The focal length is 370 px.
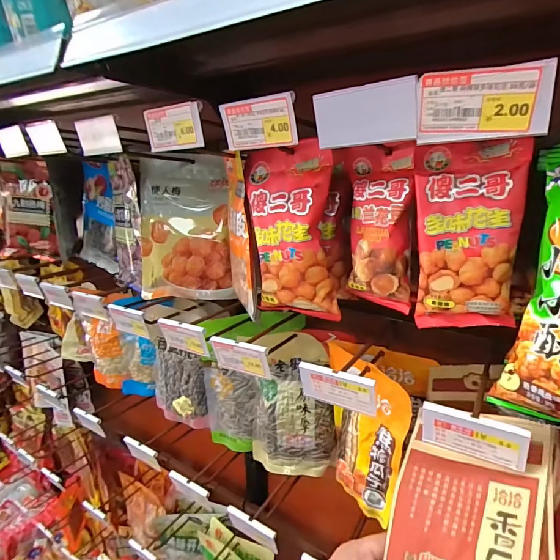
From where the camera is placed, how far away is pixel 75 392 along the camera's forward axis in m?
1.037

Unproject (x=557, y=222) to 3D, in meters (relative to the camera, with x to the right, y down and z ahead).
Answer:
(0.194, -0.040, 0.261)

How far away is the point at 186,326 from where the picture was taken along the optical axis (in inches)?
18.88

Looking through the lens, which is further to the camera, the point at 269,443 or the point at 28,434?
the point at 28,434

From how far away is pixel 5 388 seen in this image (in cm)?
129.6

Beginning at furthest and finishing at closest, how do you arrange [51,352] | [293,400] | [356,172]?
[51,352]
[293,400]
[356,172]

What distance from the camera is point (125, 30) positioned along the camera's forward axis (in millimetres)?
351

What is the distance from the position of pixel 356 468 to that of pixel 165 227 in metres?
0.454

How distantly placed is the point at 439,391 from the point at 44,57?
698 millimetres

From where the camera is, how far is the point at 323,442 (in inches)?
23.30

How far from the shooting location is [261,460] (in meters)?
0.628

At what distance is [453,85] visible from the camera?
252mm

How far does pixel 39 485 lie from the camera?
1484mm

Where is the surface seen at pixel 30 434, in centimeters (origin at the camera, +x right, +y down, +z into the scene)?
(-80.4, 49.7, 120.3)

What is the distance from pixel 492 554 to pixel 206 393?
0.463m

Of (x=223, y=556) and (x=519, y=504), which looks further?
(x=223, y=556)

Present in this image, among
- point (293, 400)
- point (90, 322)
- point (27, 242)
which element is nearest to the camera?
point (293, 400)

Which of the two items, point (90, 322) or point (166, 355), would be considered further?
point (90, 322)

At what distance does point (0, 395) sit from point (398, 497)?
1.447m

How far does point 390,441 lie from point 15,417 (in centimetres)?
126.0

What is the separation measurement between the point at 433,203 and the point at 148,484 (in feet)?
3.362

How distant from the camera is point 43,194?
0.833 m

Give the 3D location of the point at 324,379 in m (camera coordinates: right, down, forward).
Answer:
(0.045, 0.101, 0.381)
